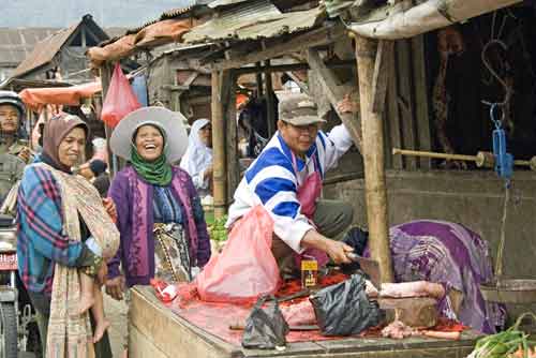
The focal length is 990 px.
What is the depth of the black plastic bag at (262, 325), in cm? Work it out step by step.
Opposite edges: (265, 295), (265, 349)
Actual size ≈ 25.2 cm
Size in the image = 349 - 295 = 54 px
Distance from the camera = focal length · actual size / size in the image = 990 · 25.2 / 54 = 462.0 cm
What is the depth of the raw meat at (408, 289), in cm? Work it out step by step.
Opposite edges: (380, 288), (445, 289)
Actual size ≈ 33.8 cm
Size in the image = √((445 - 380)² + (289 - 288)²) = 65 px
Distance from the camera = focal length · actual size / size in the image = 990 · 33.8 / 65 = 514.8 cm
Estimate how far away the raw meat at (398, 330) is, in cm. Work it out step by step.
Opposite edges: (382, 329), (412, 335)
Actual size ≈ 14.9 cm
Size in the image = √((412 - 382)² + (335 - 329)²) = 31 px
Distance from the camera = focal length · actual size / size in the image = 990 · 14.9 / 31 = 475.8 cm
